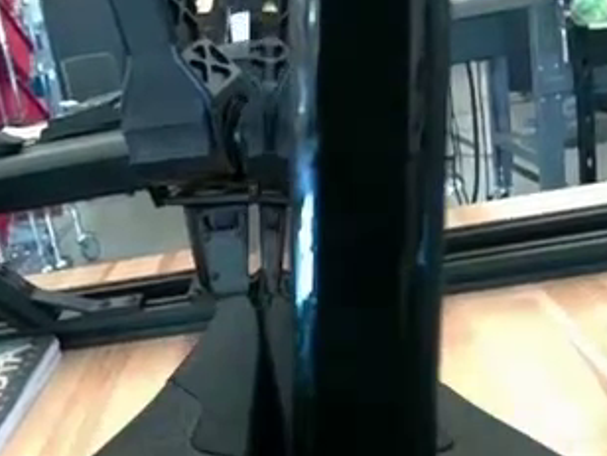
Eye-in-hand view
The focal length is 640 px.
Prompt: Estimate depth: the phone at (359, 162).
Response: 5.7 cm

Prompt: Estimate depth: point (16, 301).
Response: 41.6 cm

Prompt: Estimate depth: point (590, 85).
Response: 208.1 cm

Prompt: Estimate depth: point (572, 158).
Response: 236.2 cm

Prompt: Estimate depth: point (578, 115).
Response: 218.5 cm

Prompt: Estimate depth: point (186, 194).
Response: 42.0 cm

